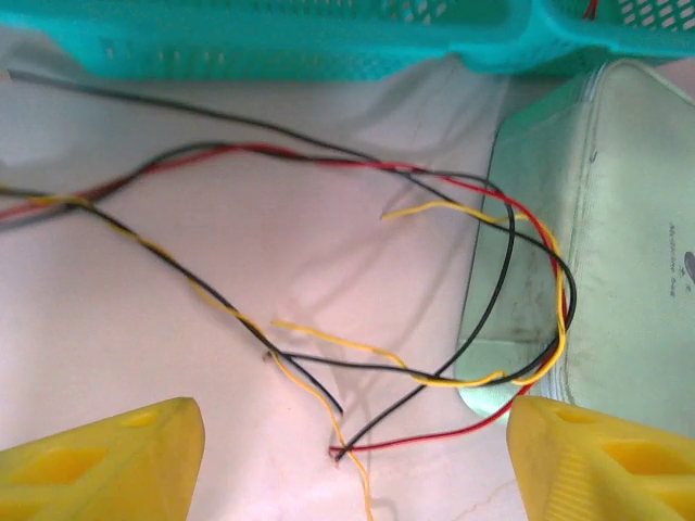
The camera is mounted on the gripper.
the spot at pixel (155,75) distance from viewpoint ... 0.24m.
the spot at pixel (501,359) camera depth ... 0.26m.
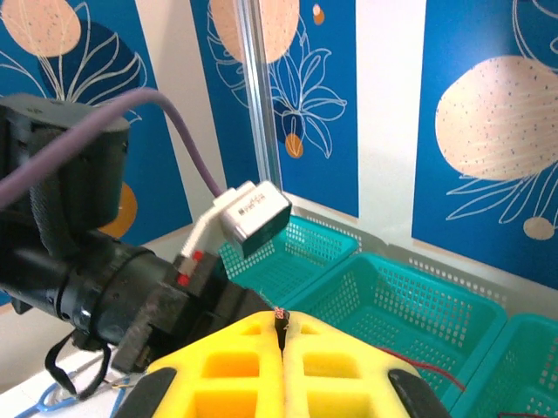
the spot at pixel (438,288) distance from viewpoint ... 0.56m.
the spot at pixel (109,65) camera depth ... 0.61m.
